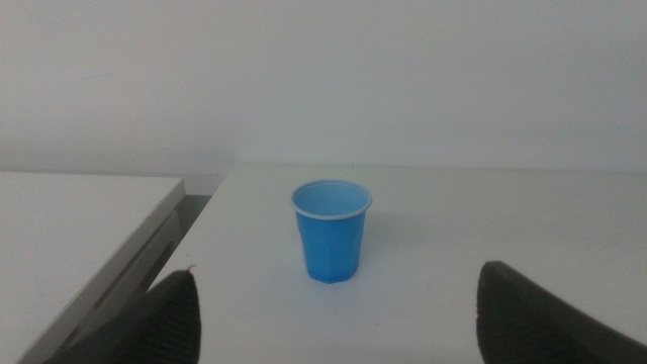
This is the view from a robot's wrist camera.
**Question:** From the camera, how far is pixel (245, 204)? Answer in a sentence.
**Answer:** Measured from the camera, pixel (245, 204) is 54.9 centimetres away.

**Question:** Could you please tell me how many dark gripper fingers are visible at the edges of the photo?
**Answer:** Two

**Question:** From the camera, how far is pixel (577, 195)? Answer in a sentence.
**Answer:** The distance from the camera to pixel (577, 195) is 55.8 centimetres.

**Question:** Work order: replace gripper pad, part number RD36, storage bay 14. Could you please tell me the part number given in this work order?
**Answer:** The part number is RD36.

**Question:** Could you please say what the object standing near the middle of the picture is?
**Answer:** A blue cup

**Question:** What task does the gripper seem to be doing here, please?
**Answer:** Apparently reaching for a blue cup

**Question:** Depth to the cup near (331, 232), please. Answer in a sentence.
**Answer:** The camera sees the cup near (331, 232) at a depth of 37.2 centimetres.

